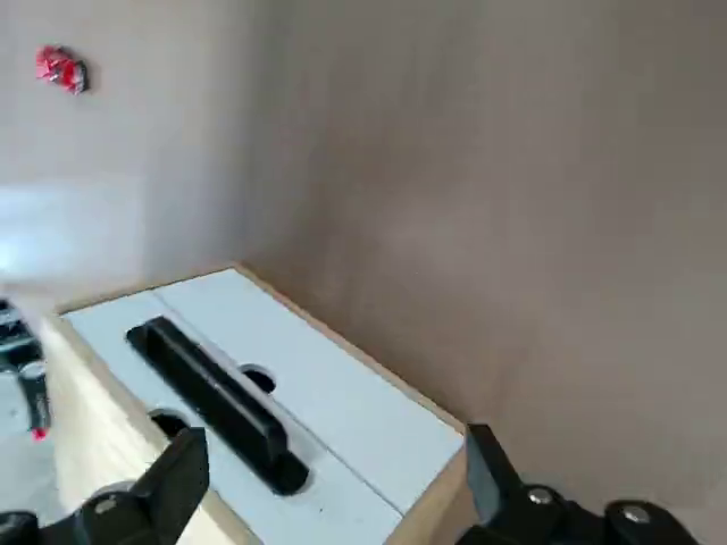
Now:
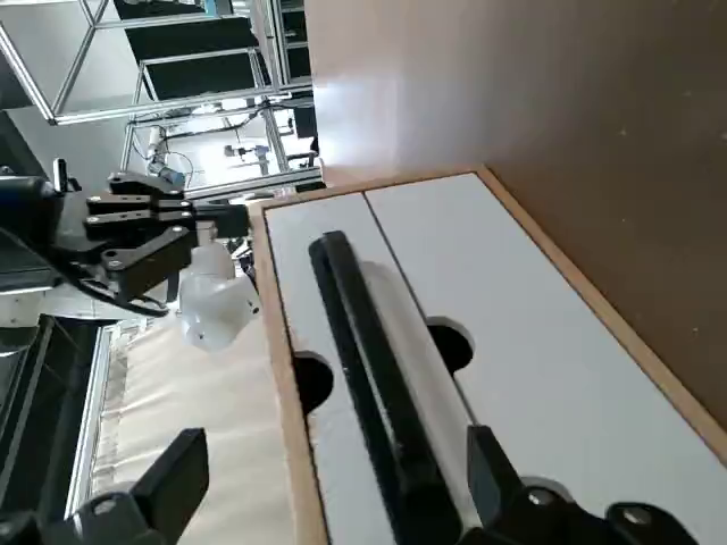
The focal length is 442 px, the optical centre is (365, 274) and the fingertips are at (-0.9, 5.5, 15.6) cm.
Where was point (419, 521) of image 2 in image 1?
[287, 471]
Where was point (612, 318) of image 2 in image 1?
[349, 347]
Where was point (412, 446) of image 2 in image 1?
[275, 425]
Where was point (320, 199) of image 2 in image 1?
[115, 299]
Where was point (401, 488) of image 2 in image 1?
[271, 458]
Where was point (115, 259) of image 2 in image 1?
out of view
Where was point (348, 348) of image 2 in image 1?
[196, 394]
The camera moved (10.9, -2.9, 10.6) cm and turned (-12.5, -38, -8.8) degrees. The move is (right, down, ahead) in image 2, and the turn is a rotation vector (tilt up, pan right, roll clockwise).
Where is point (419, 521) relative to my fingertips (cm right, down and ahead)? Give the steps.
Same point in image 1: (287, 471)
Lens distortion: small
With the camera's turn undone = (287, 471) rotated by (12.5, 38, 8.8) degrees = (570, 383)
Parallax in x = 570 - 419 = 151 px
Pixels from centre = 570 - 365 = 205 px
Depth = (focal length * move right - pixels from centre * move ahead) / parallax = (442 * 10.9 - 205 * 10.6) / 151 = (4817.8 - 2173) / 151 = 2644.8 / 151 = 17.5 cm
Right of the camera = (x - centre x) * depth / focal length = (419 - 365) * 17.5 / 442 = 2.1 cm
Down from the camera = (y - centre y) * depth / focal length = (521 - 274) * 17.5 / 442 = 9.8 cm
Offset = (right, down, depth) - fingertips = (2.1, 9.8, 17.5) - (-0.9, 5.5, 15.6) = (3.0, 4.3, 1.9) cm
Between the fingers? no
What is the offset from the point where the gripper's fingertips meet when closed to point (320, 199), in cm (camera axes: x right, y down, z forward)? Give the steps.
Same point in image 1: (115, 299)
Lens distortion: small
With the camera's turn undone = (115, 299) rotated by (12.5, 38, 8.8) degrees = (436, 189)
Parallax in x = 436 - 320 = 116 px
Pixels from centre = 436 - 365 = 71 px
Depth = (focal length * move right - pixels from centre * move ahead) / parallax = (442 * 10.9 - 71 * 10.6) / 116 = (4817.8 - 752.6) / 116 = 4065.2 / 116 = 35.0 cm
Right of the camera = (x - centre x) * depth / focal length = (320 - 365) * 35.0 / 442 = -3.6 cm
Down from the camera = (y - centre y) * depth / focal length = (199 - 274) * 35.0 / 442 = -5.9 cm
Offset = (right, down, depth) - fingertips = (-3.6, -5.9, 35.0) - (-0.9, 5.5, 15.6) = (-2.7, -11.4, 19.4) cm
Between the fingers? no
